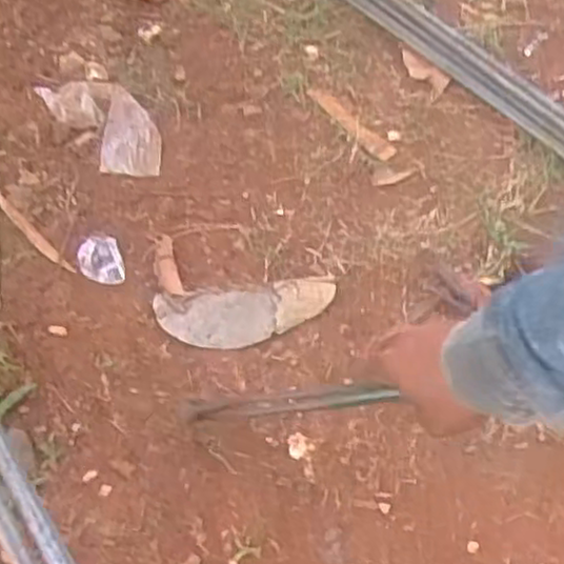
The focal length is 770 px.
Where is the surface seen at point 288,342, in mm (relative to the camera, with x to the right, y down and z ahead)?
(6, 54, 691)

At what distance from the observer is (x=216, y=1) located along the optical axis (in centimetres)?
92.9

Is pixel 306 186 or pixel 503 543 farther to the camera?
pixel 306 186

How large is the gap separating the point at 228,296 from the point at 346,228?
5.46 inches

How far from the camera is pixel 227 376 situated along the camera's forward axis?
0.673 meters

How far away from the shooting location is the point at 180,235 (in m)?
0.743

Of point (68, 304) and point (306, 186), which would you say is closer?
point (68, 304)

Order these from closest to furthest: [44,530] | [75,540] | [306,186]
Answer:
[44,530], [75,540], [306,186]

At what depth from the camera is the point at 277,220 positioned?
76.2 centimetres

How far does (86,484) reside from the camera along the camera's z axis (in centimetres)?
61.8

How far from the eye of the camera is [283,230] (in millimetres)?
756

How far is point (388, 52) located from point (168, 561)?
1.976 ft

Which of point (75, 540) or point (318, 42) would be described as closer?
point (75, 540)

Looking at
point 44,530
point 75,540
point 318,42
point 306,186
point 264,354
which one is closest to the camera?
point 44,530

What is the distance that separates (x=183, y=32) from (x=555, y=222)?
1.514ft

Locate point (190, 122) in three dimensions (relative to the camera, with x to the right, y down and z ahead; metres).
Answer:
(-0.097, -0.169, 0.823)

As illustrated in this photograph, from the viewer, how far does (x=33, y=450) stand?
0.619 meters

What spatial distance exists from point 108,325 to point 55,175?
183 mm

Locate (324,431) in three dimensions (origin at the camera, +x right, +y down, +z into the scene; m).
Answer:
(0.036, 0.127, 0.651)

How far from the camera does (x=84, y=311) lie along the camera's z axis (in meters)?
0.685

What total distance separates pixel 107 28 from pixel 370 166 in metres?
0.354

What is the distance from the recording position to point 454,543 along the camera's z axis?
24.17 inches

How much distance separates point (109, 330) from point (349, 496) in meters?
0.250
